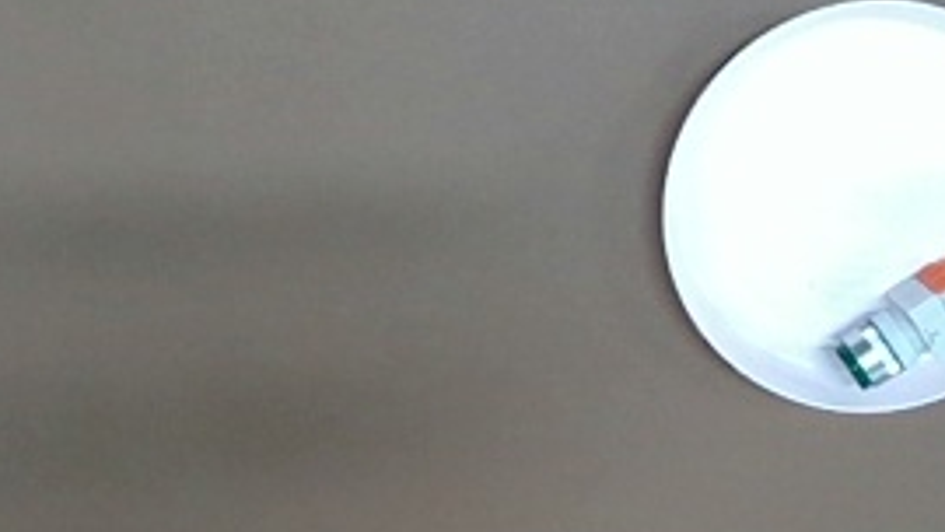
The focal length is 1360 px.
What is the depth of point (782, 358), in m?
0.620
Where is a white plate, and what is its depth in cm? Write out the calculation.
Location: (876, 138)
Edges: (875, 1), (875, 411)
Apparent span = 411 - 1 = 410 px
Real span ≈ 18.2 cm
Distance = focal length * real span / apparent span = 1360 * 18.2 / 410 = 60.4 cm
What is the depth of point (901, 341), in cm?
59.1
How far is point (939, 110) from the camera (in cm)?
60.2
